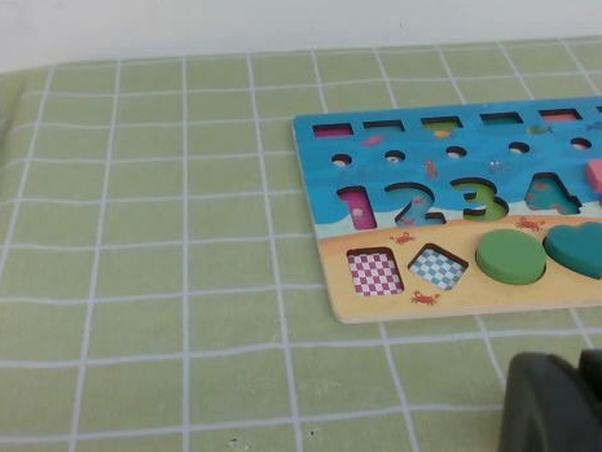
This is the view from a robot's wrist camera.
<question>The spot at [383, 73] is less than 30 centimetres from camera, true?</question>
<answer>No.</answer>
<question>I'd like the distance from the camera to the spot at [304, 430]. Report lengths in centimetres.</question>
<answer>It's roughly 34.1 centimetres from the lens.</answer>
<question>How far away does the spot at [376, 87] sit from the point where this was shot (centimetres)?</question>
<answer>Around 56.9 centimetres.</answer>
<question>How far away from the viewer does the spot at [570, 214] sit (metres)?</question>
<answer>Its depth is about 0.458 metres.</answer>
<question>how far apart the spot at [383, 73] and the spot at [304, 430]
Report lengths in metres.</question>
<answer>Close to 0.321 metres.</answer>
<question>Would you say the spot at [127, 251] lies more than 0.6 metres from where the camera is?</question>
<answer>No.</answer>
